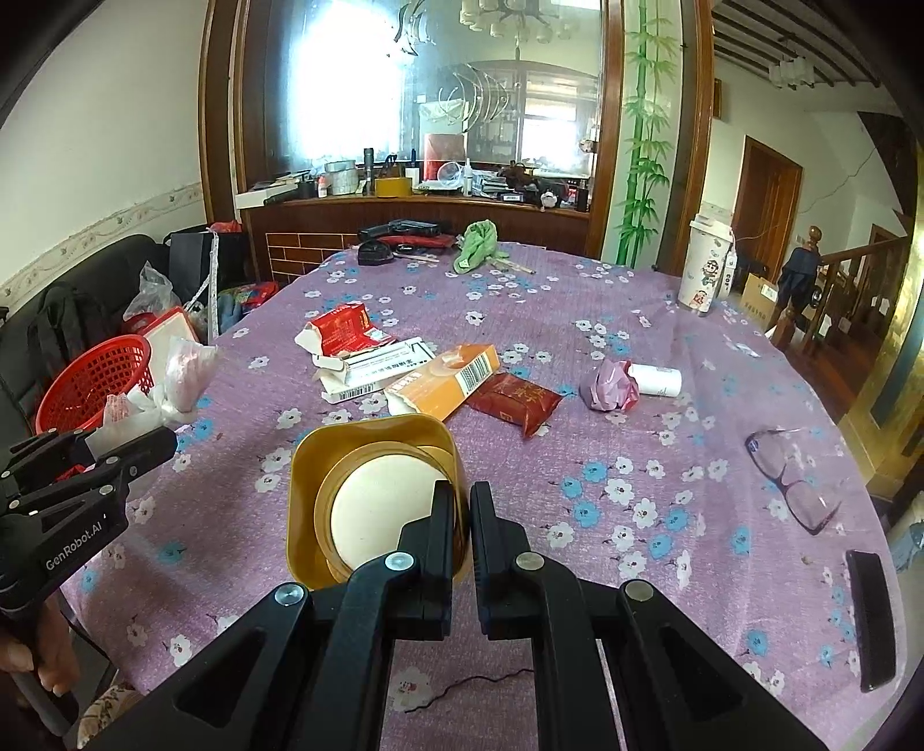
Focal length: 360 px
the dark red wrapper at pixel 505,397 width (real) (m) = 0.04
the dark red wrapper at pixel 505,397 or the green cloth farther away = green cloth
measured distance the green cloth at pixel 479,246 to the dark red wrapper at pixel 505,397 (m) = 0.43
